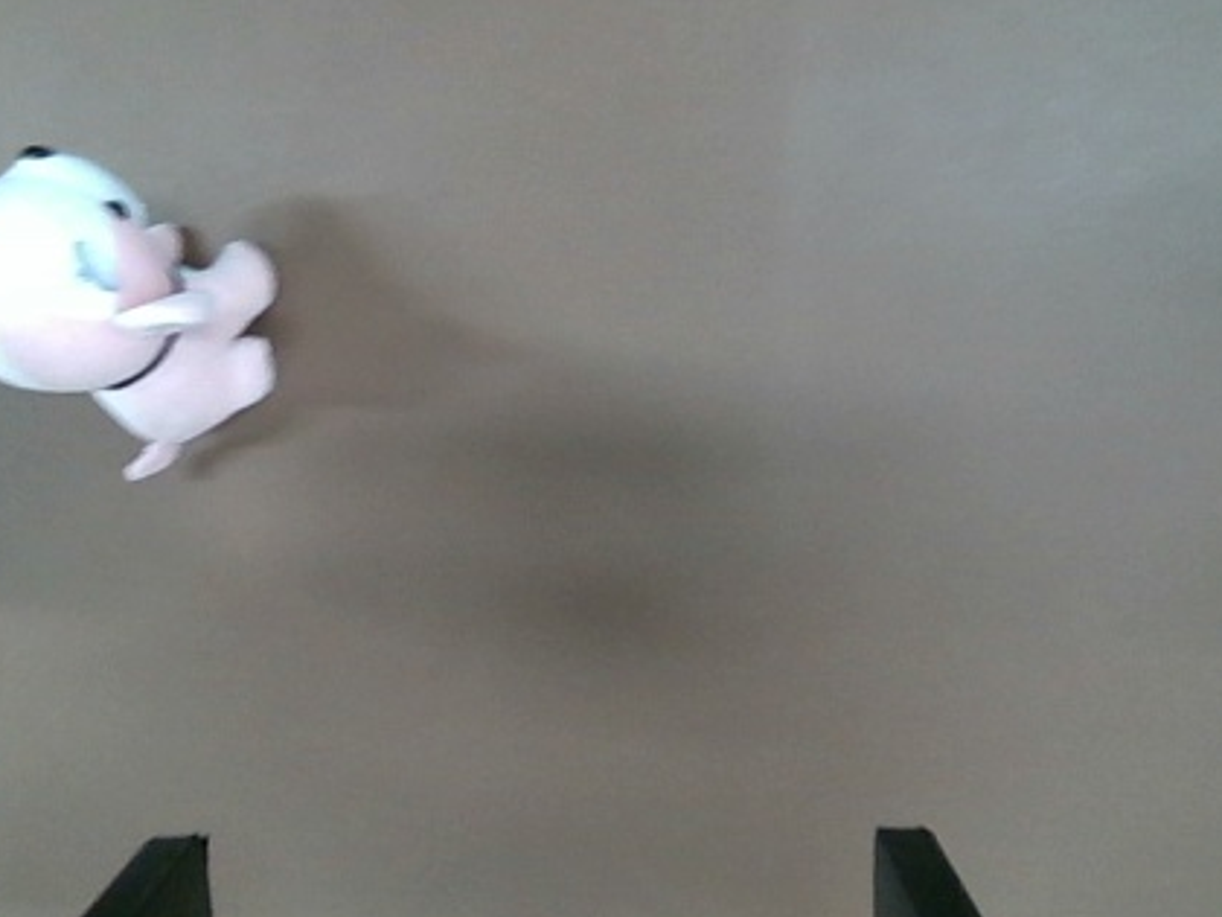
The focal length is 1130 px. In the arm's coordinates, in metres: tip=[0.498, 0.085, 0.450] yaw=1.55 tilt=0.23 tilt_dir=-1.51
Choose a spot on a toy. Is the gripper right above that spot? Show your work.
Toy: pixel (59, 289)
Where the gripper would land: (782, 439)
Error right in the image ≈ -0.307 m
Error up in the image ≈ 0.084 m
Image right, in the arm's axes = (cos(yaw), sin(yaw)) = (cos(1.55), sin(1.55)) = (0.021, 1.000)
Image up, in the arm's axes = (-sin(yaw), cos(yaw)) = (-1.000, 0.021)
Move = error right · image right + error up · image up = -0.307 · (0.021, 1.000) + 0.084 · (-1.000, 0.021) = (-0.090, -0.305) m
Goal = tip + move = (0.498, 0.085) + (-0.090, -0.305) = (0.408, -0.220) m
Distance to move = √((-0.090)² + (-0.305)²) = 0.318 m
Lined up (within 0.02 m)? 0.318 ≥ 0.02, so no
